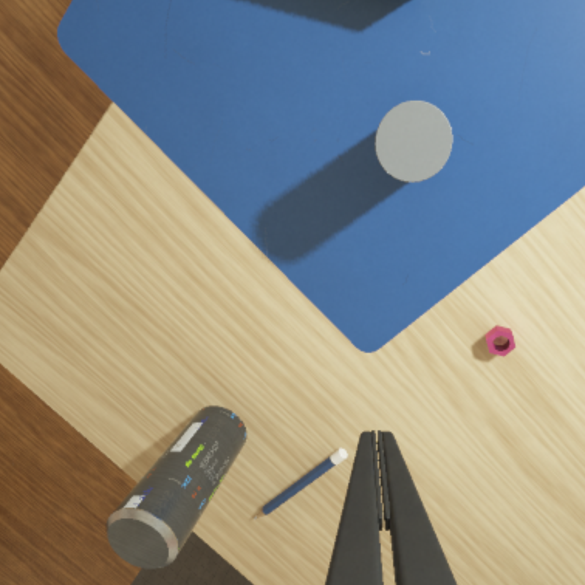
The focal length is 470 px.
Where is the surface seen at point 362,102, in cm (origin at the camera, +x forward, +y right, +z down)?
(31.7, 4.8, -12.6)

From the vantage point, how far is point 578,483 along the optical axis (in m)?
0.360

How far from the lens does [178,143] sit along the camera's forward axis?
36.5cm

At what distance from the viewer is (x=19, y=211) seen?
1.302 m

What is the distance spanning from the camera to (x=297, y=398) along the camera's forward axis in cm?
41.0

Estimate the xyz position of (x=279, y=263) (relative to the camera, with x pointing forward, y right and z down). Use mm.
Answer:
(373, -9, -22)

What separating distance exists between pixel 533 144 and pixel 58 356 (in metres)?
0.442

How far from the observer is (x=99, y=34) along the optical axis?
0.355 m

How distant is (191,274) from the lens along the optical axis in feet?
1.309

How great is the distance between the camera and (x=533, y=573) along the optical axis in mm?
401

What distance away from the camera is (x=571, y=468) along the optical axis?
0.357m
